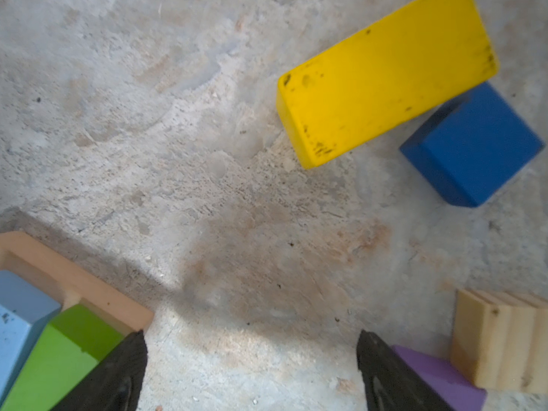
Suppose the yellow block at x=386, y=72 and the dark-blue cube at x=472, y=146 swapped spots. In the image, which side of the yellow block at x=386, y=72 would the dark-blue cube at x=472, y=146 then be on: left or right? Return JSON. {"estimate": "left"}
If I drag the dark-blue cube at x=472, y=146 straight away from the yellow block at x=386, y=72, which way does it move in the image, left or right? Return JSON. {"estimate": "right"}
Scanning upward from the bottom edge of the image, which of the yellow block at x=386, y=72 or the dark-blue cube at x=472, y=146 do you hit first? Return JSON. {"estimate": "the dark-blue cube"}
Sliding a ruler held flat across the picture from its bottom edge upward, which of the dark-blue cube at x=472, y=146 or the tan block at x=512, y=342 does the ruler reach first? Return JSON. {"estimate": "the tan block"}
